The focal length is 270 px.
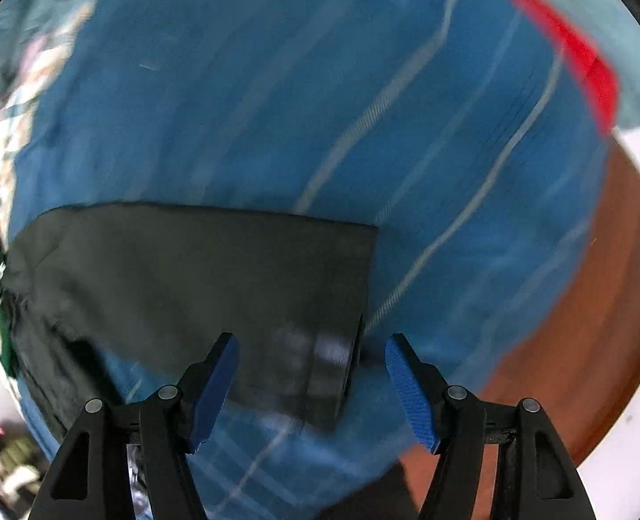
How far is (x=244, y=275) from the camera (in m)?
0.15

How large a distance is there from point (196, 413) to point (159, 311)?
0.12 meters

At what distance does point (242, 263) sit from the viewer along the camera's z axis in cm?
14.8

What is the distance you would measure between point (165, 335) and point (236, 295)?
0.230 ft

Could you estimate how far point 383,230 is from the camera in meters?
0.14

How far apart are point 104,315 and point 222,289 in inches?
5.12

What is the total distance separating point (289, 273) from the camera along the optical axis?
0.14 m

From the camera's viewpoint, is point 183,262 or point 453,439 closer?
point 453,439

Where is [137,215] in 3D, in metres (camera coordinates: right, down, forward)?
(-0.128, -0.032, 0.158)

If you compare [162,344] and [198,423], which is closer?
[198,423]

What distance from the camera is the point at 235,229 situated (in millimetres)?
146

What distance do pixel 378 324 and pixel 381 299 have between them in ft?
0.05

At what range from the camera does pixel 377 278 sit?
0.14 meters

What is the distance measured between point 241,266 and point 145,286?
8.1 centimetres

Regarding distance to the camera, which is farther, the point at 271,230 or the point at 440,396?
the point at 271,230

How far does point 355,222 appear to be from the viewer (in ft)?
0.45

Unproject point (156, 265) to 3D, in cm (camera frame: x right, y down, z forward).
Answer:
(-11.0, 0.4, 15.9)

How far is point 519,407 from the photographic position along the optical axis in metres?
0.07

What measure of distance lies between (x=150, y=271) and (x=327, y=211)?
4.96 inches

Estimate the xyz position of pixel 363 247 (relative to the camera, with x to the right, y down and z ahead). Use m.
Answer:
(0.022, -0.006, 0.136)

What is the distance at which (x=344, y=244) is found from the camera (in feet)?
0.45
